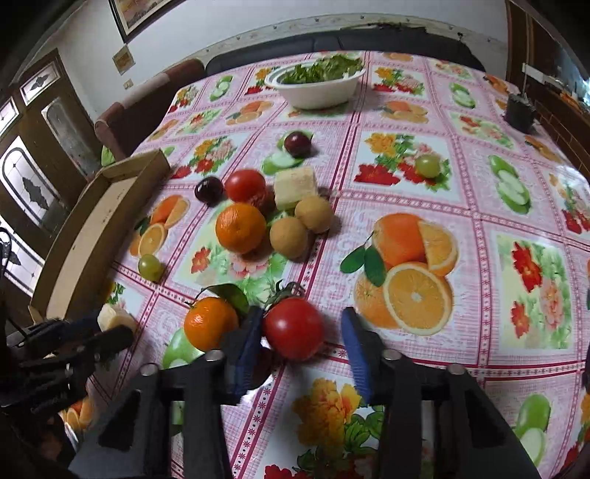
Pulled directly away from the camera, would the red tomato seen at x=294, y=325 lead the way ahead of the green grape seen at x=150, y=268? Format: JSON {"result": "no"}
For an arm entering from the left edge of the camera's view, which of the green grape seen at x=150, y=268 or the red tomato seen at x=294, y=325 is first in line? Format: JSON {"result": "the green grape"}
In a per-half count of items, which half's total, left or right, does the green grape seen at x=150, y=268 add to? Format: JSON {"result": "left"}
